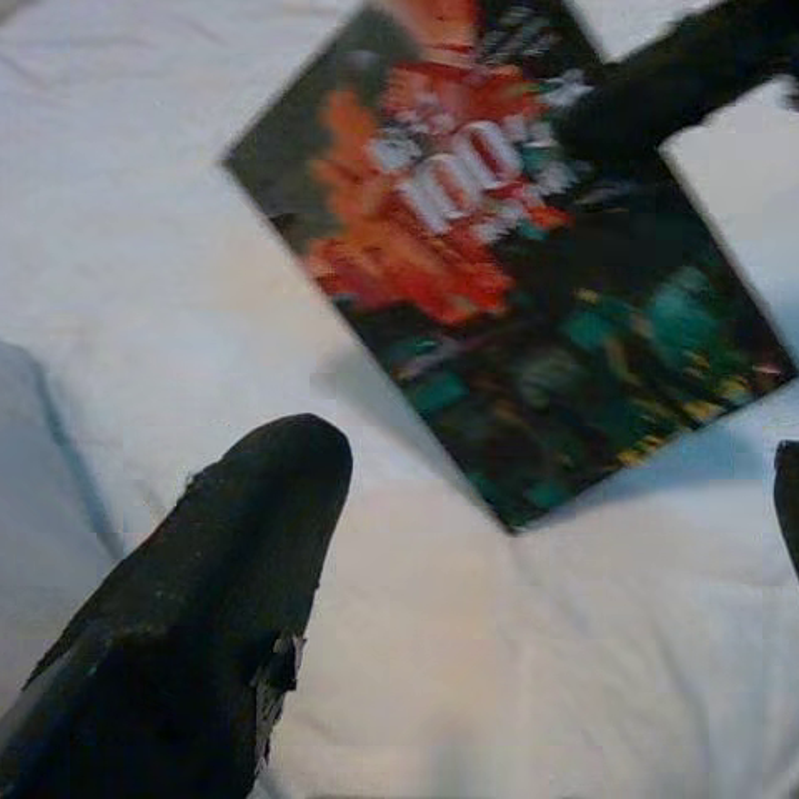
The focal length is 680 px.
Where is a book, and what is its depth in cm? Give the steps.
Position in the image: (550, 300)
Endpoints: (357, 333), (624, 163)
Apparent span = √((624 - 357)² + (333 - 163)²) = 317 px
Actual span ≈ 13.1 cm
Depth = focal length · actual span / apparent span = 680 · 13.1 / 317 = 28.1 cm
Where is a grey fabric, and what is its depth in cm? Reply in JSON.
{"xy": [35, 556], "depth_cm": 22.8}
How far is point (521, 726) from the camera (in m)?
0.27
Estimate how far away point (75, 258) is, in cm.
50.1
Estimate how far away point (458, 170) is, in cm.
25.5
